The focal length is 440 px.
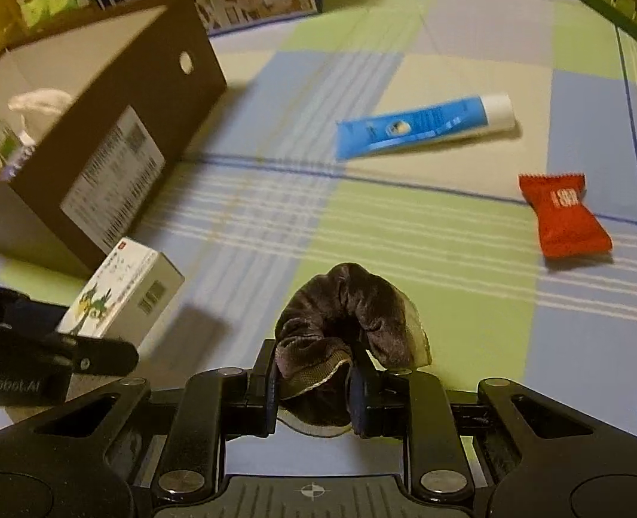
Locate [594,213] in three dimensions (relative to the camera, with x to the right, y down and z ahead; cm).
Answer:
(18.8, -3.0, 26.1)

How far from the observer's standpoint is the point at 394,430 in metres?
0.10

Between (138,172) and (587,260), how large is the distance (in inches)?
13.17

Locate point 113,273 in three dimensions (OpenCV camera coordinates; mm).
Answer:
(-112, 9, 227)

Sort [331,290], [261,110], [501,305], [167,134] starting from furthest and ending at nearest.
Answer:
1. [261,110]
2. [167,134]
3. [501,305]
4. [331,290]

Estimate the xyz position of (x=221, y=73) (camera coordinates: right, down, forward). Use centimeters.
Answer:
(-9.9, -18.9, 42.4)

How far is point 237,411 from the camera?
9.3cm

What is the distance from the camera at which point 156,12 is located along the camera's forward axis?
0.37 metres

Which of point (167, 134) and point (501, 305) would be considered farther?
point (167, 134)

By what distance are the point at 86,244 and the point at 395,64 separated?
1.051ft

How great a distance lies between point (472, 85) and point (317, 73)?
154 millimetres

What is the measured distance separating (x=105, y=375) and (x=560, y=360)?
0.24 meters

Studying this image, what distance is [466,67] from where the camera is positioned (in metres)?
0.38

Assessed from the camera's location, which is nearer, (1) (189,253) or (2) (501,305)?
(2) (501,305)

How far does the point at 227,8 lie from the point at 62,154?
0.34 metres

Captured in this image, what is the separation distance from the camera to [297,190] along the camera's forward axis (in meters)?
0.33

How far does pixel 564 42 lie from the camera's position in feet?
1.22

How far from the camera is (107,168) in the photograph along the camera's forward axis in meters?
0.30

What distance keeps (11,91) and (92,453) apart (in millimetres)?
641

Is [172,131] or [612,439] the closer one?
[612,439]

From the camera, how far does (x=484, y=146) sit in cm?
31.6

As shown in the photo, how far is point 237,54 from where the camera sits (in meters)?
0.48

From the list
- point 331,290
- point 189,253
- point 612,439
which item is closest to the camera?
point 612,439
